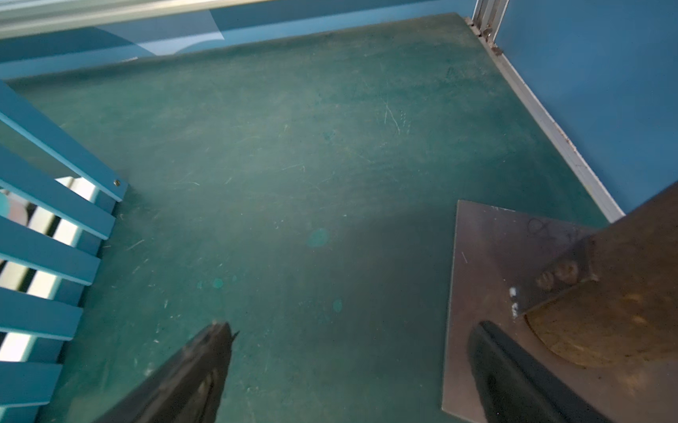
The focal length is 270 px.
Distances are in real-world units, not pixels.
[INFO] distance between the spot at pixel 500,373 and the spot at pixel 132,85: 48.2 cm
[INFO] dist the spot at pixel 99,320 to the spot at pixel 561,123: 47.6 cm
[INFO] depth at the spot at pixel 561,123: 29.1 cm
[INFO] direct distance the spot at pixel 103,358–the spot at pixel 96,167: 15.3 cm
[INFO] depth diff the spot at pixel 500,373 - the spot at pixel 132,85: -28.1 cm
